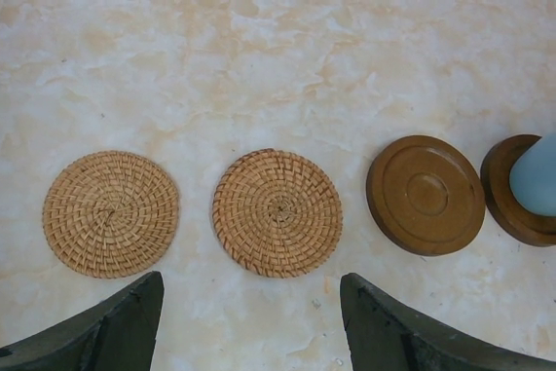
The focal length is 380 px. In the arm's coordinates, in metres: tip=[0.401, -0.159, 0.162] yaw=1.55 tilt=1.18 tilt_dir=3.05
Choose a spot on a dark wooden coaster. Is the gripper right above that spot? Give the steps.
Dark wooden coaster: pixel (533, 229)
Where the gripper would land: (224, 317)
Gap right in the picture ≈ 0.279 m
Gap up in the picture ≈ 0.080 m
Picture right, in the arm's axes = (cos(yaw), sin(yaw)) = (cos(1.55), sin(1.55)) = (0.021, 1.000)
Picture up, in the arm's axes = (-sin(yaw), cos(yaw)) = (-1.000, 0.021)
Move = gap right * picture right + gap up * picture up = 0.279 * (0.021, 1.000) + 0.080 * (-1.000, 0.021) = (-0.074, 0.281) m
New position = tip + move = (0.401, -0.159) + (-0.074, 0.281) = (0.327, 0.122) m
Length of the move = sqrt((-0.074)^2 + 0.281^2) = 0.291 m
Lined up (within 0.02 m)? 0.291 >= 0.02, so no
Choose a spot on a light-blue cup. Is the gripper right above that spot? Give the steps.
Light-blue cup: pixel (533, 172)
Where the gripper would land: (224, 317)
Gap right in the picture ≈ 0.259 m
Gap up in the picture ≈ 0.119 m
Picture right, in the arm's axes = (cos(yaw), sin(yaw)) = (cos(1.55), sin(1.55)) = (0.021, 1.000)
Picture up, in the arm's axes = (-sin(yaw), cos(yaw)) = (-1.000, 0.021)
Move = gap right * picture right + gap up * picture up = 0.259 * (0.021, 1.000) + 0.119 * (-1.000, 0.021) = (-0.114, 0.261) m
New position = tip + move = (0.401, -0.159) + (-0.114, 0.261) = (0.287, 0.102) m
Length of the move = sqrt((-0.114)^2 + 0.261^2) = 0.285 m
Lined up (within 0.02 m)? 0.285 >= 0.02, so no
